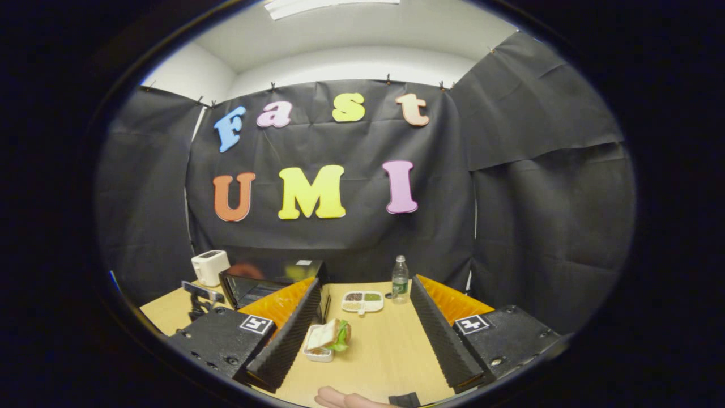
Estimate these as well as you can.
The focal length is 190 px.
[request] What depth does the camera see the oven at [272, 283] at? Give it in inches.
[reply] 17.5
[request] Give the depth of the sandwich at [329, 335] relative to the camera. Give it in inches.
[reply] 12.5
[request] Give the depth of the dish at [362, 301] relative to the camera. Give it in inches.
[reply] 25.0
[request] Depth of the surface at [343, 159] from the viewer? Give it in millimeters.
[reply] 931
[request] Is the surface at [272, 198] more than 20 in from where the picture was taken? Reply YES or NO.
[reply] YES.
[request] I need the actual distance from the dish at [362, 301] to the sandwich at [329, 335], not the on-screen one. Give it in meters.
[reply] 0.339
